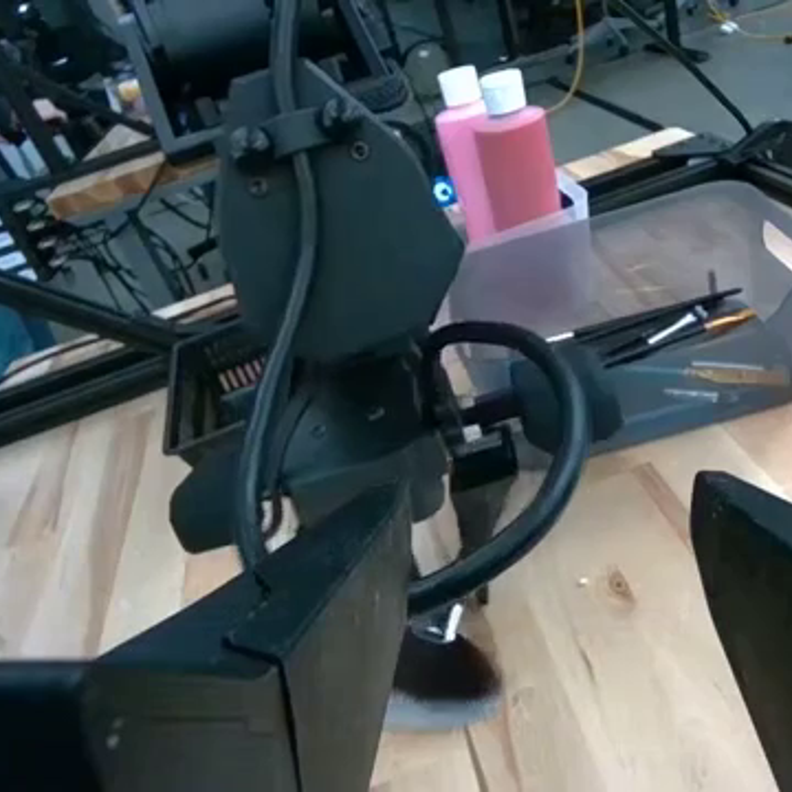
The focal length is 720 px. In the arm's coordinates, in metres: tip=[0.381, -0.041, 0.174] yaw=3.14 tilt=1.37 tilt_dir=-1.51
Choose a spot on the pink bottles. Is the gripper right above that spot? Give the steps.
Pink bottles: pixel (498, 152)
Where the gripper would land: below the picture
Gap right in the picture ~ -0.025 m
Gap up in the picture ~ 0.406 m
Picture right, in the arm's axes = (cos(yaw), sin(yaw)) = (cos(3.14), sin(3.14)) = (-1.000, 0.002)
Picture up, in the arm's axes = (-sin(yaw), cos(yaw)) = (-0.002, -1.000)
Move = gap right * picture right + gap up * picture up = -0.025 * (-1.000, 0.002) + 0.406 * (-0.002, -1.000) = (0.024, -0.406) m
Goal = tip + move = (0.381, -0.041) + (0.024, -0.406) = (0.405, -0.447) m
Length of the move = sqrt(0.024**2 + (-0.406)**2) = 0.407 m
Lined up (within 0.02 m)? 0.407 >= 0.02, so no
